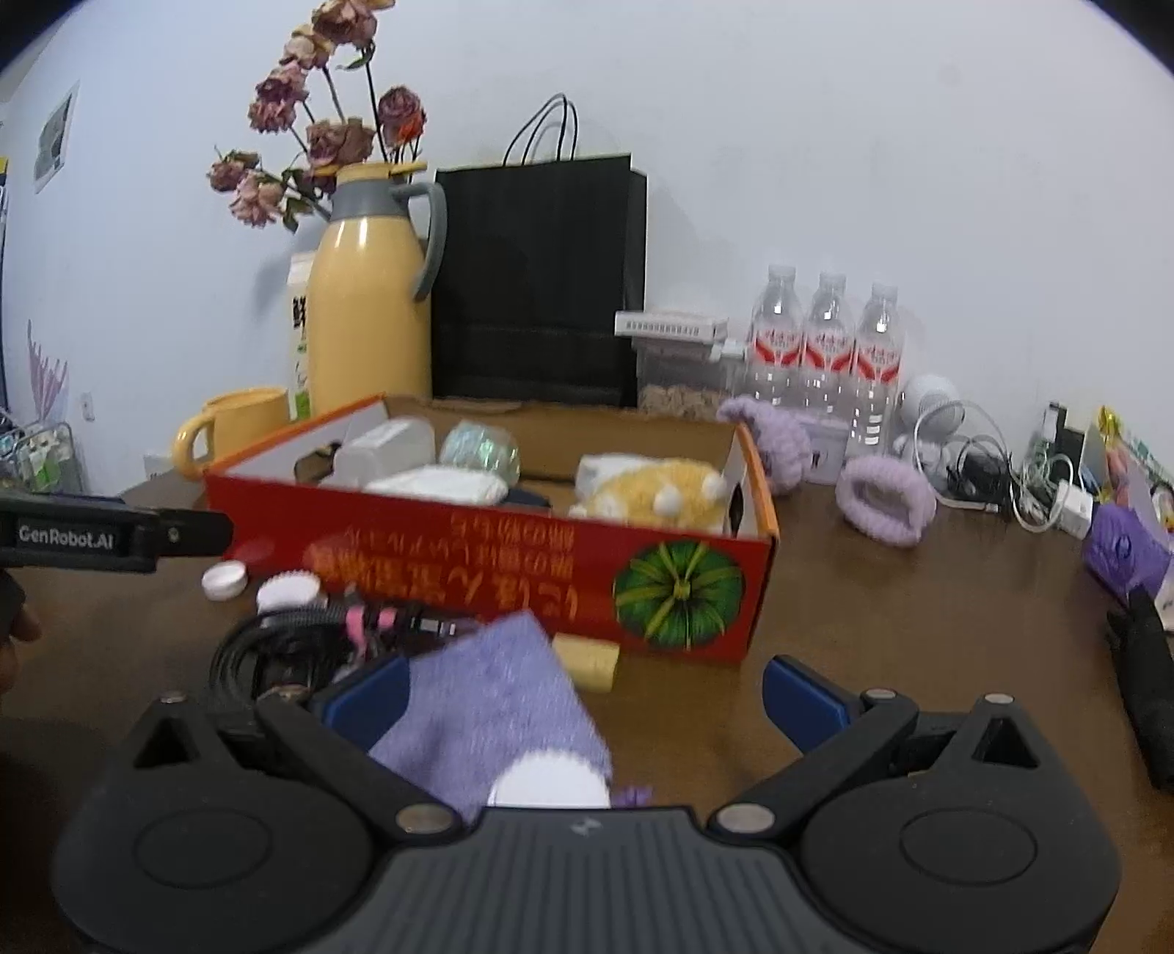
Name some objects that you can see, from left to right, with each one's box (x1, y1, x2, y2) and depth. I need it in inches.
1. yellow mug: [172, 387, 291, 480]; 17.2 in
2. white bottle cap: [202, 561, 247, 602]; 10.9 in
3. red cardboard box: [206, 397, 779, 662]; 9.5 in
4. dried pink flower: [208, 150, 260, 193]; 20.4 in
5. dried pink flower: [230, 171, 285, 227]; 19.0 in
6. white bottle cap: [257, 571, 321, 613]; 10.4 in
7. dried pink flower: [307, 117, 376, 172]; 17.6 in
8. yellow thermos jug: [307, 162, 447, 415]; 18.4 in
9. purple cloth: [369, 611, 611, 821]; 8.3 in
10. dried pink flower: [377, 86, 426, 146]; 17.4 in
11. black paper bag: [432, 156, 646, 407]; 21.8 in
12. yellow wooden block: [553, 633, 619, 693]; 9.3 in
13. yellow plush toy: [569, 459, 730, 534]; 12.0 in
14. clear plastic water bottle: [748, 265, 803, 406]; 22.4 in
15. clear plastic water bottle: [801, 272, 855, 416]; 21.8 in
16. clear plastic water bottle: [847, 284, 903, 456]; 21.2 in

